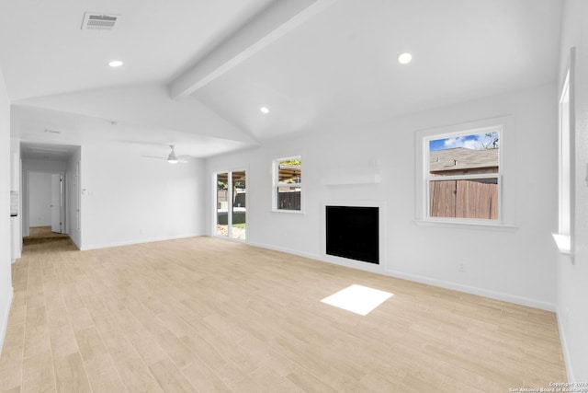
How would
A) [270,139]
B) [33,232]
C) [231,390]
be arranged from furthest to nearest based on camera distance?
[33,232]
[270,139]
[231,390]

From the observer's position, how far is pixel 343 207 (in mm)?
4965

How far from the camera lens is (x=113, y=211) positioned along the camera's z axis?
22.7 ft

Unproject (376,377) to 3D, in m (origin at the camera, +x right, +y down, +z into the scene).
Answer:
(0.57, 1.25, 1.92)

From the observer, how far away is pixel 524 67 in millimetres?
2873

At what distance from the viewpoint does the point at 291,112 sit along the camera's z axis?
15.7ft

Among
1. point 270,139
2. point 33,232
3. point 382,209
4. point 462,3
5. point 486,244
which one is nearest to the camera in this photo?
point 462,3

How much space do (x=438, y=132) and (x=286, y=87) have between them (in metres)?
2.25

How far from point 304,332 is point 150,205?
21.3 ft

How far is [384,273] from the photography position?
4344 millimetres

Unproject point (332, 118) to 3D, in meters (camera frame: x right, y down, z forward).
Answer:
(0.64, -1.32, 4.68)

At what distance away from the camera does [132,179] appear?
7.25m

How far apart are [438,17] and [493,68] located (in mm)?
975

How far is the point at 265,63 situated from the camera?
12.1 ft

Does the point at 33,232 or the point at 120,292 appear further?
the point at 33,232

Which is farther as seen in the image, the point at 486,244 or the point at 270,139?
the point at 270,139

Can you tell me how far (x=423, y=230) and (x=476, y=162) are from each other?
1.12m

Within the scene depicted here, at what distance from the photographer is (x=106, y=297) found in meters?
3.40

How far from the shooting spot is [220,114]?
218 inches

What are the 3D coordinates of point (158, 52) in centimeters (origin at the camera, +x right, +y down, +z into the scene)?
(-161, -170, 328)

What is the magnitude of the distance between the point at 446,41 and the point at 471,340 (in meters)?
2.80

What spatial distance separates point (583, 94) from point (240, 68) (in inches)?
143
